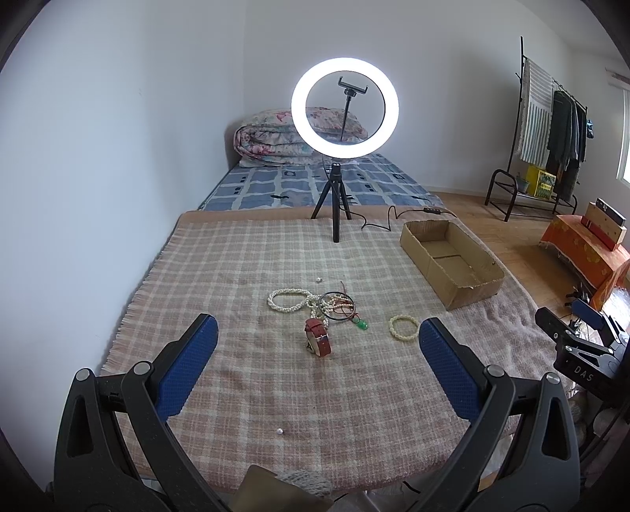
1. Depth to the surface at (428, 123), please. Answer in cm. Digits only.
164.1
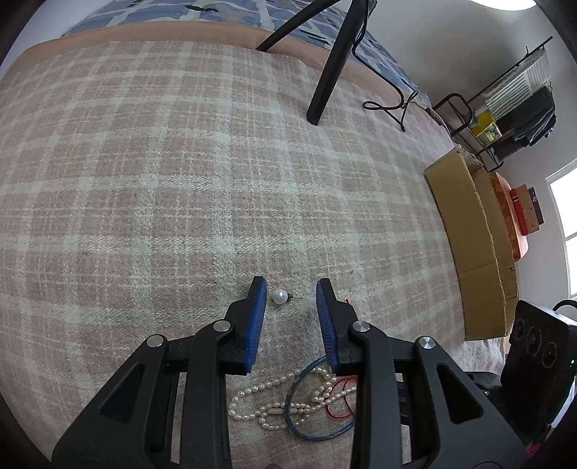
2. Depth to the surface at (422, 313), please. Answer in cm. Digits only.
17.3
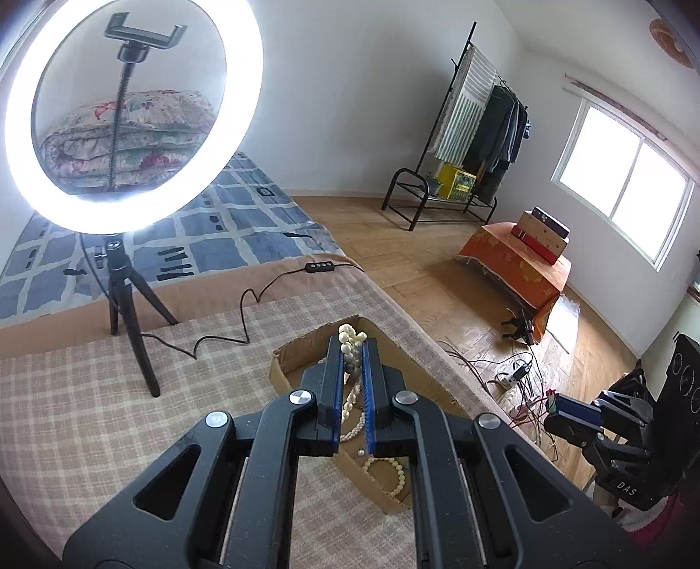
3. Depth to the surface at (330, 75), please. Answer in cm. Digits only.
129.8
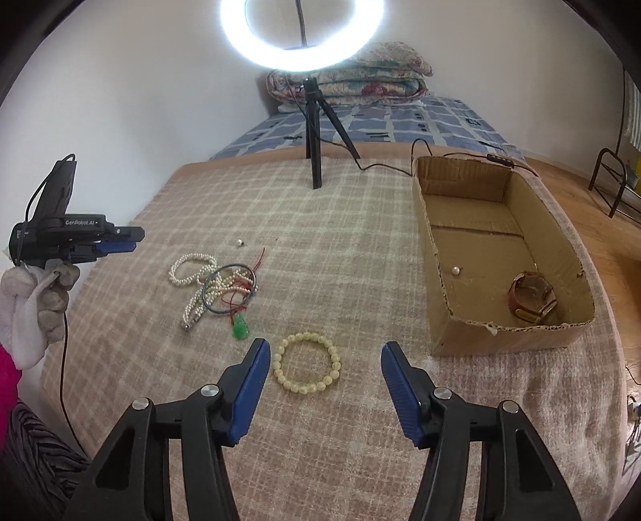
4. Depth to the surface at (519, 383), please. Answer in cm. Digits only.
15.3
